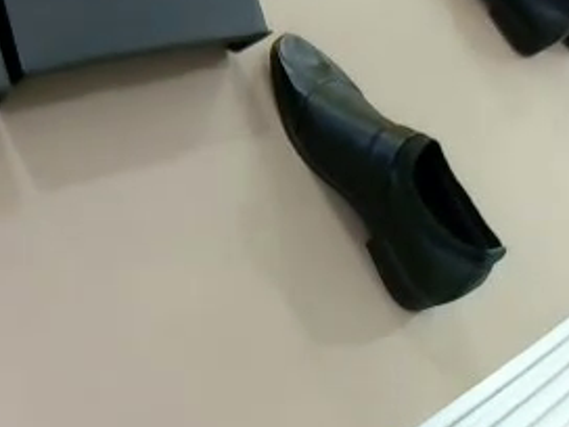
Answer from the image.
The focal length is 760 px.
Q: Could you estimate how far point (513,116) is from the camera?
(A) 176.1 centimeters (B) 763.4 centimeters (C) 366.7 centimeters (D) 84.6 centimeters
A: (D)
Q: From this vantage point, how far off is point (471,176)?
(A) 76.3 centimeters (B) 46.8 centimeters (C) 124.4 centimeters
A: (A)
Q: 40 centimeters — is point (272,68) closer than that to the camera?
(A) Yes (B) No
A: (B)
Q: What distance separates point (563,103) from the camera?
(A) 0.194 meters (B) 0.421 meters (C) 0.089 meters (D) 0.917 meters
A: (D)
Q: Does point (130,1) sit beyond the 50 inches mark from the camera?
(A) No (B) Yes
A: (A)
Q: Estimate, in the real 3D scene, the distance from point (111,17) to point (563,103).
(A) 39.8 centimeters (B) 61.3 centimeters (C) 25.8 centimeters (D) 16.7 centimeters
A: (B)
